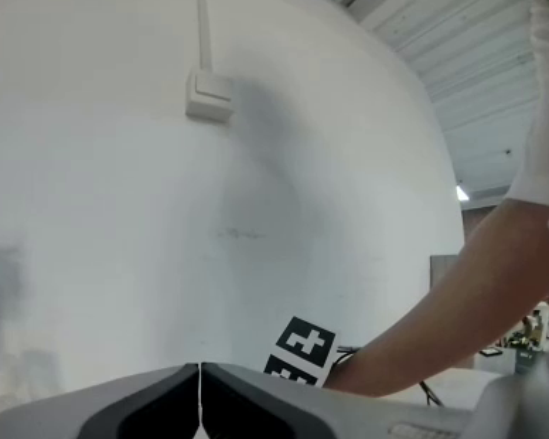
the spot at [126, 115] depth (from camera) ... 0.303 meters
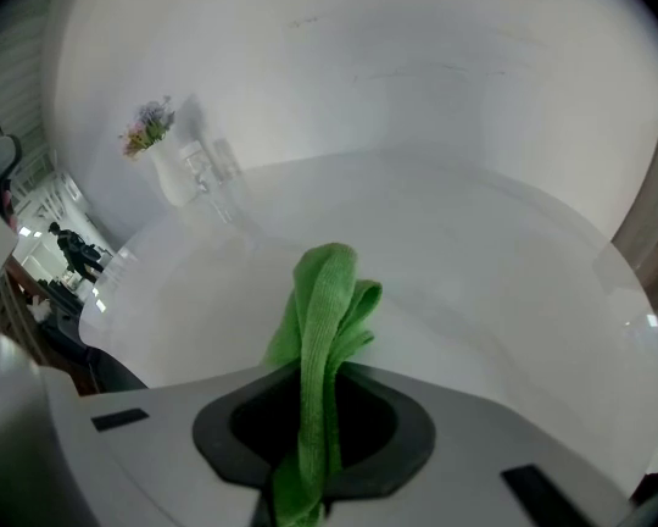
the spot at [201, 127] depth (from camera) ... 0.430 meters
